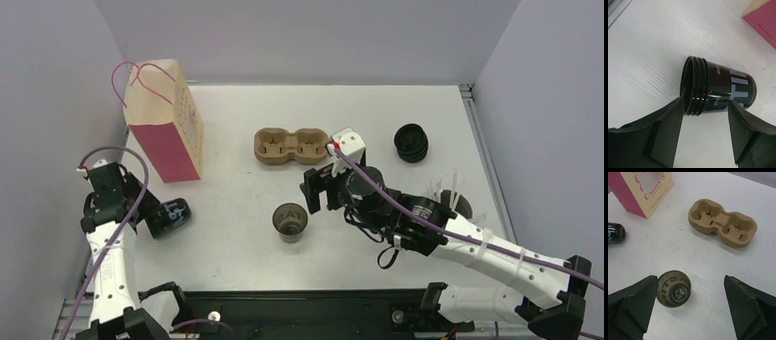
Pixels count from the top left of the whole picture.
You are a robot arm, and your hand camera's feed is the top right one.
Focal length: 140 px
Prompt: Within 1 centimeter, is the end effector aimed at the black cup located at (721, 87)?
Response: No.

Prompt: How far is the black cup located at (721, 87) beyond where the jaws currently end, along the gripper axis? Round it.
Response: 3 centimeters.

